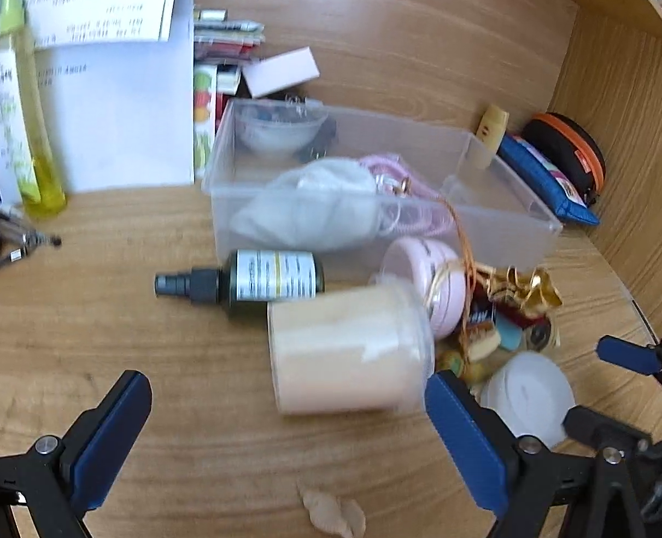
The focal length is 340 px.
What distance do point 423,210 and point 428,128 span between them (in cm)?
17.1

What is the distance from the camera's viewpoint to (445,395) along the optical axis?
98 millimetres

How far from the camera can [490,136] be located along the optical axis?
43.2 cm

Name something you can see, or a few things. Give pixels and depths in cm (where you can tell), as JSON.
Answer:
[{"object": "dark spray bottle", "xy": [257, 280], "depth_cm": 17.1}, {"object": "small seashell", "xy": [336, 513], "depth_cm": 11.7}, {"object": "peach-filled clear jar", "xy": [350, 352]}, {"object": "clear plastic bin", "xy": [503, 231]}, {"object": "white lidded tub", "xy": [527, 398], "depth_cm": 16.0}, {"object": "pink round case", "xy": [426, 278], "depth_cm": 17.0}]

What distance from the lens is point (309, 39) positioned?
33.1 centimetres

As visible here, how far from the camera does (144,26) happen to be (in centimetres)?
14.8

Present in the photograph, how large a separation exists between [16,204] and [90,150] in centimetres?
9.5

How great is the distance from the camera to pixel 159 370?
16.0cm

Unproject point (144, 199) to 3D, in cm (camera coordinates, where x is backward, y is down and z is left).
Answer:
(-26.1, -6.3, 16.4)

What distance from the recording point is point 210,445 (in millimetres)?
138

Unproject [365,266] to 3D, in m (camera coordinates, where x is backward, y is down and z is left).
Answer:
(-0.228, -0.002, -0.024)

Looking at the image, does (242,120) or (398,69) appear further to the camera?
(398,69)

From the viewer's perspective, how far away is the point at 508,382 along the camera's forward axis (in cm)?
16.5

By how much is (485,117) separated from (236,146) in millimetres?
368

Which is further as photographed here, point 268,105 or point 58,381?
point 268,105

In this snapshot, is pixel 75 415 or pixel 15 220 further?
pixel 15 220

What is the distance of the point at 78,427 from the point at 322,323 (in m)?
0.099

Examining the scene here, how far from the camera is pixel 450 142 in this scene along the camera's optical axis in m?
0.333
